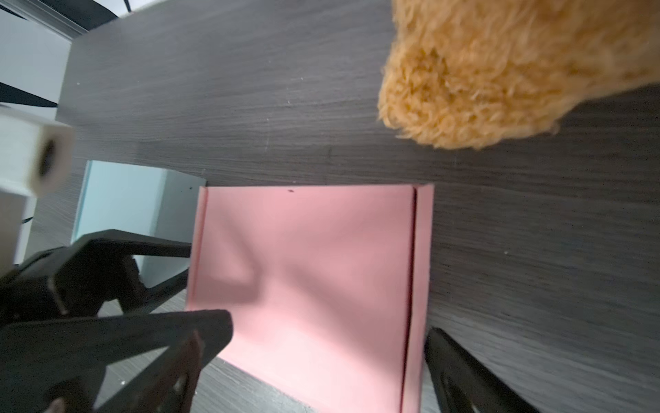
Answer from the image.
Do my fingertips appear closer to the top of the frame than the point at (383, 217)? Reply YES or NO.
NO.
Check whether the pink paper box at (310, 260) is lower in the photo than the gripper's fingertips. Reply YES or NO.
NO.
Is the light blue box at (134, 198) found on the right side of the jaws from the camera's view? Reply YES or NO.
NO
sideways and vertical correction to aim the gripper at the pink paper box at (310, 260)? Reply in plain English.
Along its own axes, the gripper should go toward the pink paper box at (310, 260) by 0.1 centimetres left and 0.8 centimetres up.
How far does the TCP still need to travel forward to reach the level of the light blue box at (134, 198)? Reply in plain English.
The fingertips would come level with the light blue box at (134, 198) after a forward move of 13.3 centimetres.
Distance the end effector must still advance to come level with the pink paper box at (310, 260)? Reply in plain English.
Only counting the approach direction, the pink paper box at (310, 260) is forward of the fingertip plane by 3.7 centimetres.
